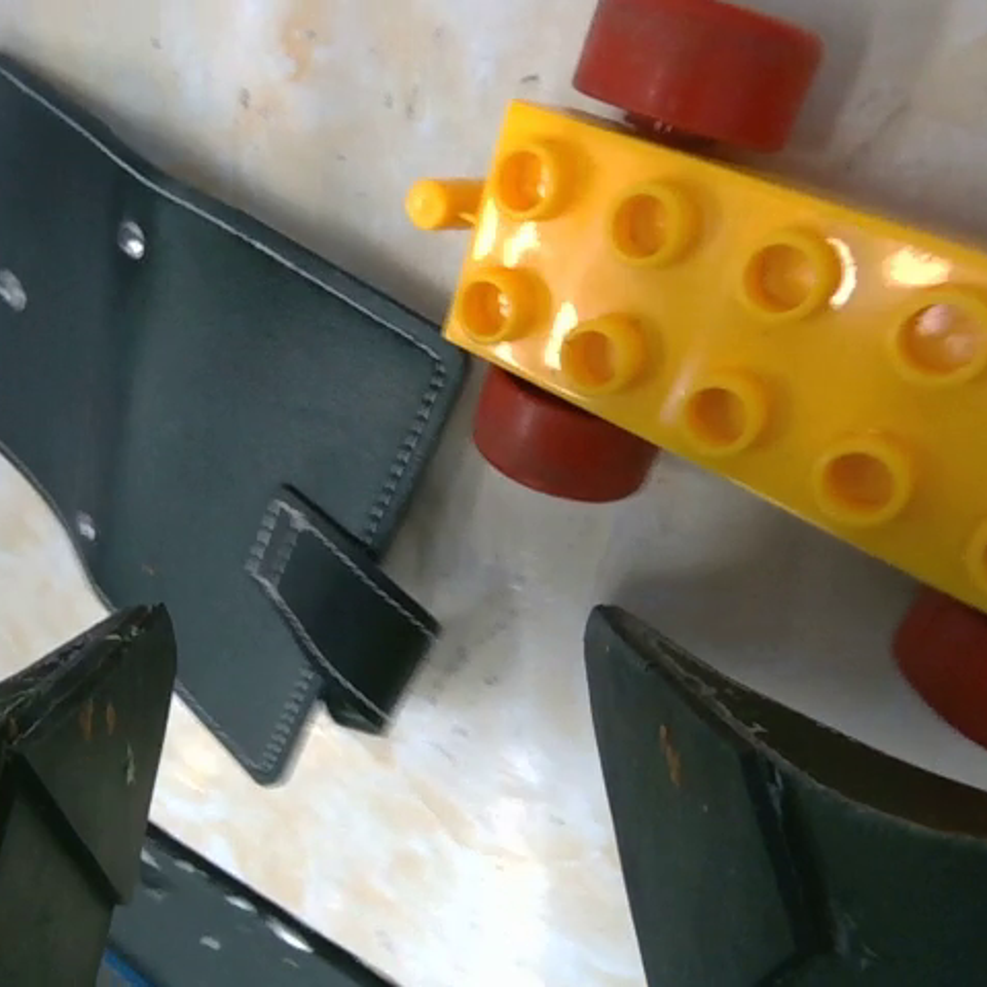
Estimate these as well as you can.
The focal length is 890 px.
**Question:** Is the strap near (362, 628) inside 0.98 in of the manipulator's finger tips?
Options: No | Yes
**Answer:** Yes

